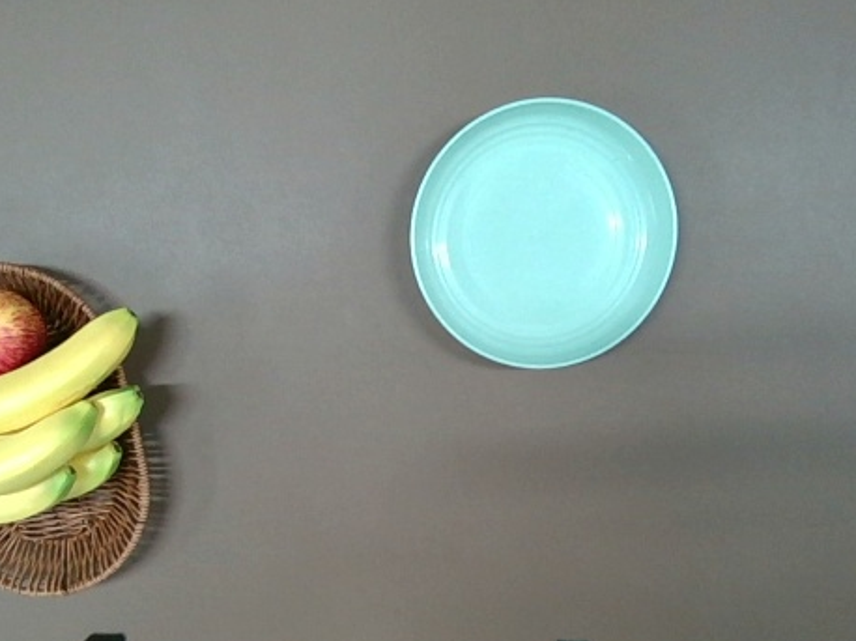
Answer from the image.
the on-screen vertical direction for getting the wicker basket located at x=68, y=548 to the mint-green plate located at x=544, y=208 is up
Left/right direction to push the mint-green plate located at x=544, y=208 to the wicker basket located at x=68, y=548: left.
